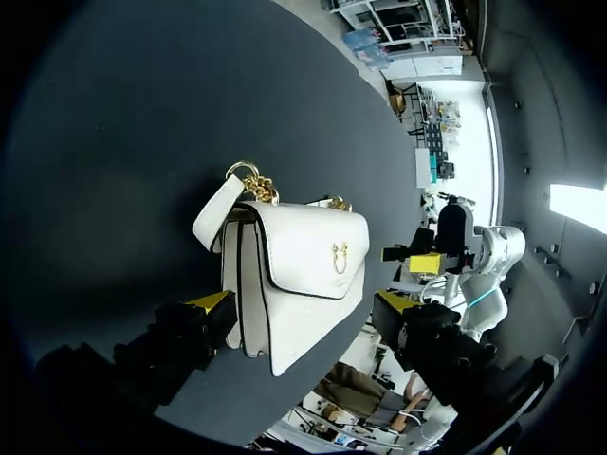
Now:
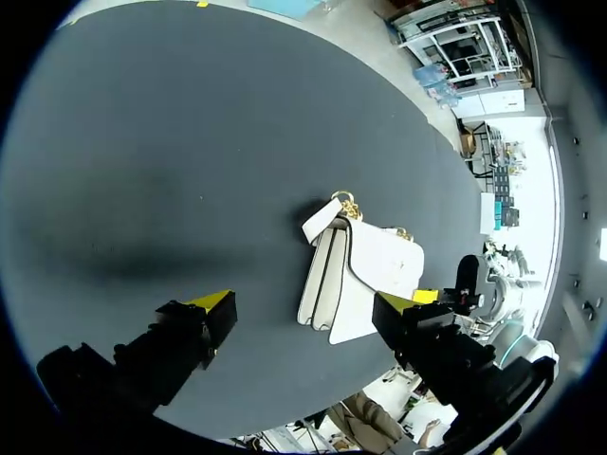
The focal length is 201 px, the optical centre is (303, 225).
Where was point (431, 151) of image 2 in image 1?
[363, 106]
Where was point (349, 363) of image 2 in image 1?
[305, 357]
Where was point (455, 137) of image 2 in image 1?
[385, 96]
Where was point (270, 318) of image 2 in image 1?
hidden
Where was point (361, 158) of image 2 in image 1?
[275, 115]
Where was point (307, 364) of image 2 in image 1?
[258, 376]
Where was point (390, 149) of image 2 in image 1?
[313, 102]
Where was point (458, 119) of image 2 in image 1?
[387, 81]
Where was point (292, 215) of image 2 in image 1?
[179, 209]
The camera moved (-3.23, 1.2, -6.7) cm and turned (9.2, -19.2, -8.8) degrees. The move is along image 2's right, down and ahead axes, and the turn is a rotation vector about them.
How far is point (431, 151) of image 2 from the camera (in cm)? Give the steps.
In image 1: (363, 106)
Lens distortion: too large to triangulate
Estimated depth ≈ 43.3 cm
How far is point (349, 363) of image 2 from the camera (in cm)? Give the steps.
In image 1: (305, 357)
Lens distortion: too large to triangulate
Estimated depth ≈ 30.1 cm
